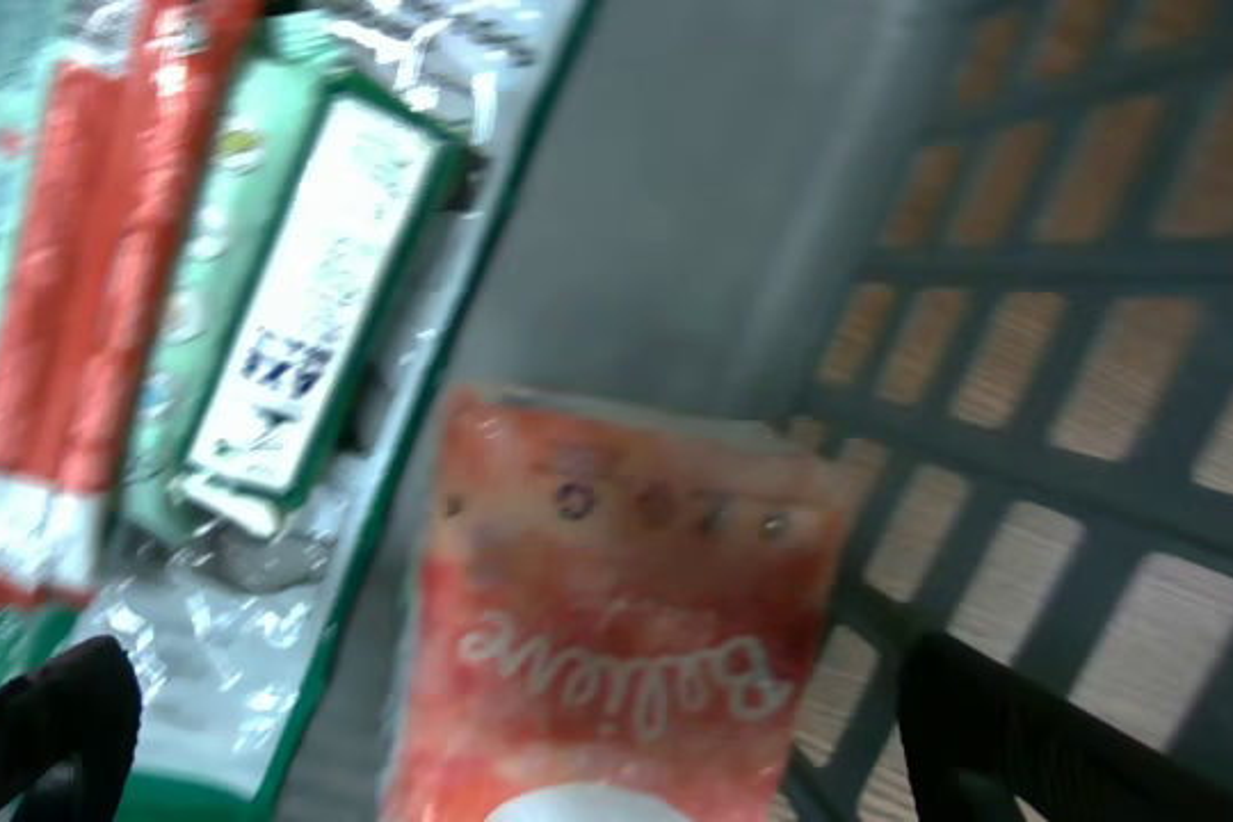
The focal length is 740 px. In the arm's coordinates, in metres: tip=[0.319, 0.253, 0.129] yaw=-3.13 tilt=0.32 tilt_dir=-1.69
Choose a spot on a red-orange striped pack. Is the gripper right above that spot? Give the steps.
Red-orange striped pack: at (90, 272)
Going straight down, the gripper lands at: (515, 675)
Gap right in the picture: about -0.083 m
Gap up in the picture: about 0.052 m
Picture right, in the arm's axes = (cos(yaw), sin(yaw)) = (cos(-3.13), sin(-3.13)) = (-1.000, -0.012)
Picture up, in the arm's axes = (-sin(yaw), cos(yaw)) = (0.012, -1.000)
Move = gap right * picture right + gap up * picture up = -0.083 * (-1.000, -0.012) + 0.052 * (0.012, -1.000) = (0.084, -0.051) m
Target = tip + move = (0.319, 0.253) + (0.084, -0.051) = (0.403, 0.202) m
Distance to move = sqrt(0.084^2 + (-0.051)^2) = 0.098 m
Lined up (within 0.02 m)? 0.098 >= 0.02, so no
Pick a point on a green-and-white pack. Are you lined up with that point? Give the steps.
Green-and-white pack: at (304, 297)
Going straight down, the gripper lands at: (515, 675)
Gap right in the picture: about -0.042 m
Gap up in the picture: about 0.047 m
Picture right, in the arm's axes = (cos(yaw), sin(yaw)) = (cos(-3.13), sin(-3.13)) = (-1.000, -0.012)
Picture up, in the arm's axes = (-sin(yaw), cos(yaw)) = (0.012, -1.000)
Move = gap right * picture right + gap up * picture up = -0.042 * (-1.000, -0.012) + 0.047 * (0.012, -1.000) = (0.043, -0.046) m
Target = tip + move = (0.319, 0.253) + (0.043, -0.046) = (0.362, 0.207) m
Distance to move = sqrt(0.043^2 + (-0.046)^2) = 0.063 m
Lined up (within 0.02 m)? 0.063 >= 0.02, so no
